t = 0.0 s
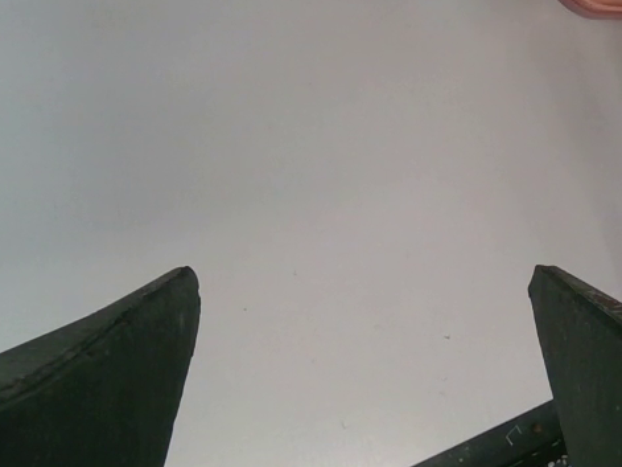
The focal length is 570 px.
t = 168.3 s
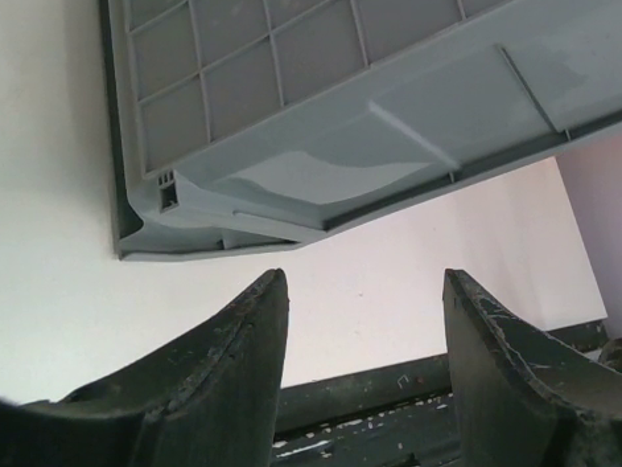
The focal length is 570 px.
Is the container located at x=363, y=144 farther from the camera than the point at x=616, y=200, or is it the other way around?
The point at x=616, y=200.
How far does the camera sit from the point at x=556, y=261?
0.804m.
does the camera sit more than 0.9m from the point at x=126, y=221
No.
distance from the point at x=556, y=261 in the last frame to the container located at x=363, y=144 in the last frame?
0.585m.
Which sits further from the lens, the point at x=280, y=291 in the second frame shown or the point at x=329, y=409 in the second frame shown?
The point at x=329, y=409 in the second frame shown.
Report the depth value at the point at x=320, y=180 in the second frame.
0.373m.
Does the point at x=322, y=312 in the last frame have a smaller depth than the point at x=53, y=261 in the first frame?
No.
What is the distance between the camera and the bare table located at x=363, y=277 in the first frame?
0.372m.
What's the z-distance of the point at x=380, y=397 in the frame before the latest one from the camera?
0.360m.
